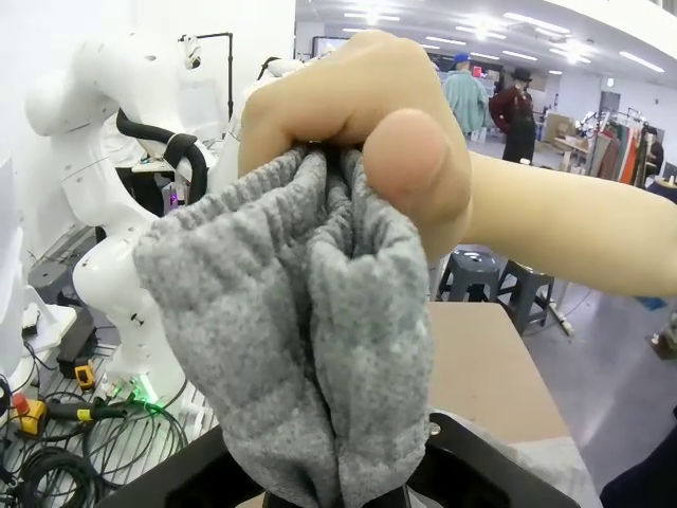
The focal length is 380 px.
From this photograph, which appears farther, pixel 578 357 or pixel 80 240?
pixel 80 240

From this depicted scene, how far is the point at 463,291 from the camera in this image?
2.122 m

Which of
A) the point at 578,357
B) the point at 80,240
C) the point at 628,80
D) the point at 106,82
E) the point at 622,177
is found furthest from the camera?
the point at 628,80

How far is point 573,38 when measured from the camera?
4139 millimetres

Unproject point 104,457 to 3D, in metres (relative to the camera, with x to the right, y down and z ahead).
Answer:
(-0.479, 0.394, 0.608)

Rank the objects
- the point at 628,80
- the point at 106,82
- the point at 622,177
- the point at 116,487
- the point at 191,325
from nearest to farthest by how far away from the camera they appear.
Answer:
the point at 191,325 < the point at 106,82 < the point at 116,487 < the point at 622,177 < the point at 628,80

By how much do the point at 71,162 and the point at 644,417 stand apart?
2.606m

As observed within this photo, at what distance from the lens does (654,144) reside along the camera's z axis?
12.383ft

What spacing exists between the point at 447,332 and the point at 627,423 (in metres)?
1.617

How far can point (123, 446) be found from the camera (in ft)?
2.114

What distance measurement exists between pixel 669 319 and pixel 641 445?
1.117 metres

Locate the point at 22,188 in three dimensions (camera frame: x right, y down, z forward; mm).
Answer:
(-2297, -549, 2065)

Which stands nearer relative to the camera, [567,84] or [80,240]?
[80,240]

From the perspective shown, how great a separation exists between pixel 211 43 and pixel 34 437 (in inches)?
92.64

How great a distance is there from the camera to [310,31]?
596.3cm

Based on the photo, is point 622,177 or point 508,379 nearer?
point 508,379

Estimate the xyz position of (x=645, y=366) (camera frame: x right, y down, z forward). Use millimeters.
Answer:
(1998, 665, 1862)

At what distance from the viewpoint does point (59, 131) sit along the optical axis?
1.757ft

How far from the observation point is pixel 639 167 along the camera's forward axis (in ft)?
11.829

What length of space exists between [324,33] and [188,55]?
189.57 inches

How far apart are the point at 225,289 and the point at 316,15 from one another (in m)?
6.673

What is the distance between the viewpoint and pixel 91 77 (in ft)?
1.581

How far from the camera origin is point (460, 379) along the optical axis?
706 millimetres
